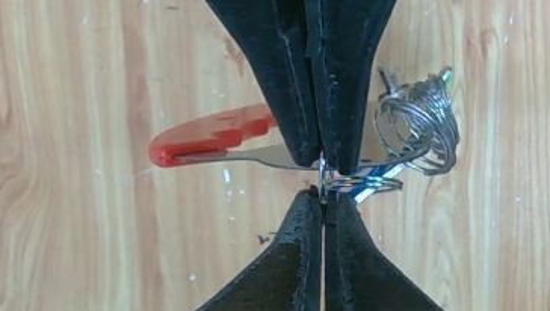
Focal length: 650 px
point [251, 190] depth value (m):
0.40
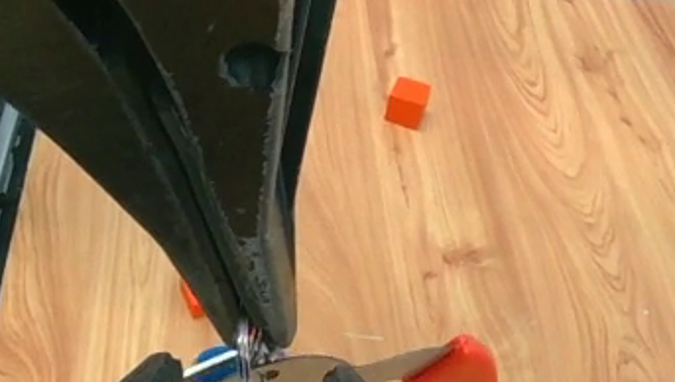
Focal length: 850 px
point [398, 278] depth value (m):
0.53
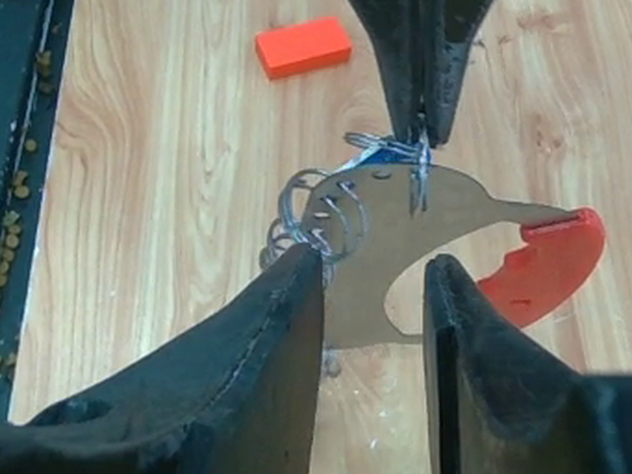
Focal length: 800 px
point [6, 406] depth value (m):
0.38
